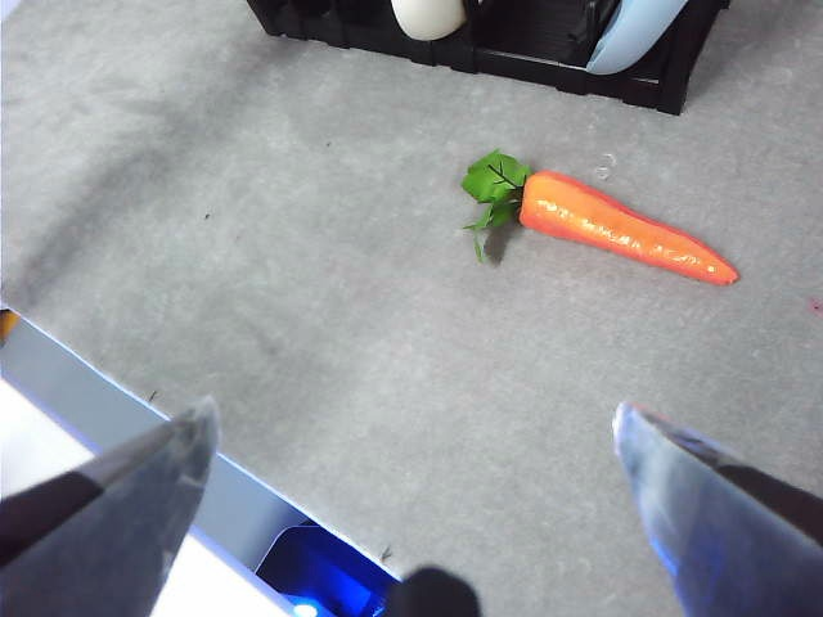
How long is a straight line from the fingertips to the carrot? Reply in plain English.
It measures 10.6 inches.
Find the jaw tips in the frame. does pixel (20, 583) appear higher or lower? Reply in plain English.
Pixel (20, 583) is lower in the frame.
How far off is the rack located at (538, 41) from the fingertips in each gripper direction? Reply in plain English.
Roughly 3.7 inches to the right, 4.0 inches up and 15.6 inches forward.
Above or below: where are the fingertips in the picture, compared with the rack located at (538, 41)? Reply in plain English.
The fingertips appear below the rack located at (538, 41) in the picture.
